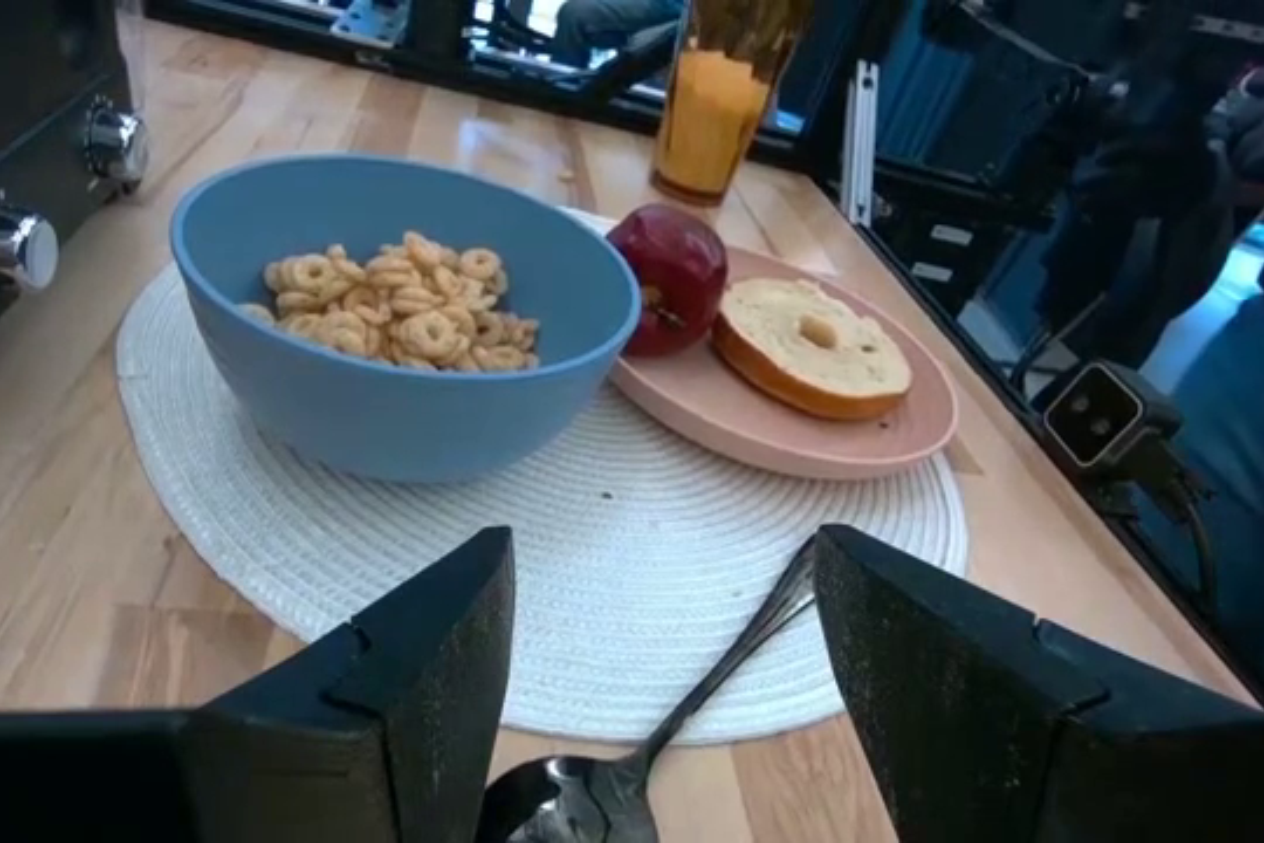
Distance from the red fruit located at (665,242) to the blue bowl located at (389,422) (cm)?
About 16.8 cm
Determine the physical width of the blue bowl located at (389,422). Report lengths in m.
About 0.124 m
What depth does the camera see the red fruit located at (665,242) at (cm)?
About 33.3 cm
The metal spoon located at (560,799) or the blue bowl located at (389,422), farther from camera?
The blue bowl
